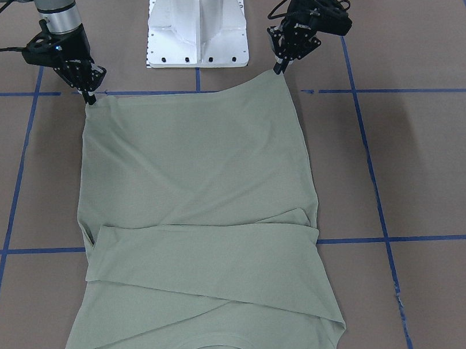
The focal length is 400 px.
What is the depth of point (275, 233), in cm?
82.7
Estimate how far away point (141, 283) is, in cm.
78.9
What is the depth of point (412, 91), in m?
1.03
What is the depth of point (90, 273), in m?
0.78
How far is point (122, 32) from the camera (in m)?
1.07
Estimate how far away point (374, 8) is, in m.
1.15
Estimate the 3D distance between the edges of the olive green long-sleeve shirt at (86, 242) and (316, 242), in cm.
47.1
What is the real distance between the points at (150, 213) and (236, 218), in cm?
18.5
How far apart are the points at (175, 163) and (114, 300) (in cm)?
32.6
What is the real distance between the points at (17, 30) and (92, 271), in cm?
72.0
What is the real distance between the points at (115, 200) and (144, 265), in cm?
16.7
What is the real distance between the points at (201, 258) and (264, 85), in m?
0.42
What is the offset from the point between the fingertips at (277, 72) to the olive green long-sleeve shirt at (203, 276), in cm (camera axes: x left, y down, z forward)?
16.0, 43.8, -8.7
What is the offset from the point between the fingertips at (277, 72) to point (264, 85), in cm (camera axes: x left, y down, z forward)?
2.6, 2.4, 2.7
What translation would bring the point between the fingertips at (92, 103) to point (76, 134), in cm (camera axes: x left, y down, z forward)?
3.1, 7.6, -2.1
